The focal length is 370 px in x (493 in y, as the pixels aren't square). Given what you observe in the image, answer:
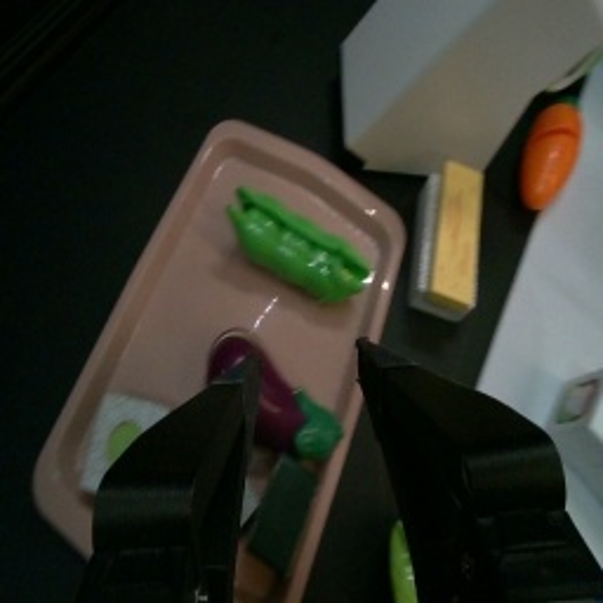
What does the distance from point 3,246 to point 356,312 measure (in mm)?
328

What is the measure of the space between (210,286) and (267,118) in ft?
0.511

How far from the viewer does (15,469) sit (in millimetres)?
289

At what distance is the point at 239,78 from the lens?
0.408 m

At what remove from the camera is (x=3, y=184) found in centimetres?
35.1

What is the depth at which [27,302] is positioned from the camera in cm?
32.4

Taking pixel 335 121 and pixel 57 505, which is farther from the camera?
pixel 335 121

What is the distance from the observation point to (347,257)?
321mm

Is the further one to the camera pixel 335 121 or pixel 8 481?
pixel 335 121

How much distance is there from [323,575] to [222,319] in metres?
0.181

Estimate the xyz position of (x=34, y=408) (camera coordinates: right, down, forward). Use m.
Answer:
(-0.222, 0.065, 0.302)

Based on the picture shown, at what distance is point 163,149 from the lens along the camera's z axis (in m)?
0.376

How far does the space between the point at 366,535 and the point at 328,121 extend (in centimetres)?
31.1

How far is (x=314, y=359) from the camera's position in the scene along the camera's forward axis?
0.332 meters

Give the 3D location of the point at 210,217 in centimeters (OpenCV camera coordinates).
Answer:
(-8.9, -6.3, 35.8)

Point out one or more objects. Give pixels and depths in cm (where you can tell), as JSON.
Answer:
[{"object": "pink tray", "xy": [166, 307], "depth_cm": 33.1}, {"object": "green pea pod", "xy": [295, 243], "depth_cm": 31.6}, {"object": "purple eggplant", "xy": [260, 389]}]

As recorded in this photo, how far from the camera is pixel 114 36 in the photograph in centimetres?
40.8
